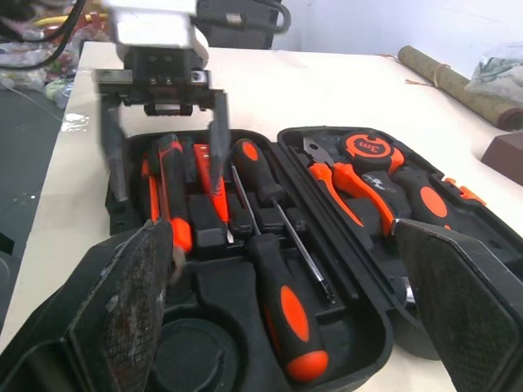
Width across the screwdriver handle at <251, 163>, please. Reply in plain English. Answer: The width across the screwdriver handle at <251, 163> works out to 2.6 cm.
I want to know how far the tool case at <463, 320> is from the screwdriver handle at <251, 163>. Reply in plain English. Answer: Taking depth into account, the tool case at <463, 320> and the screwdriver handle at <251, 163> are 23.3 cm apart.
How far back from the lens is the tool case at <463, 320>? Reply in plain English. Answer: The distance from the camera to the tool case at <463, 320> comes out to 6.6 cm.
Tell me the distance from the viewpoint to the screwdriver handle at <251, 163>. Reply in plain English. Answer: The distance from the camera to the screwdriver handle at <251, 163> is 28.7 cm.
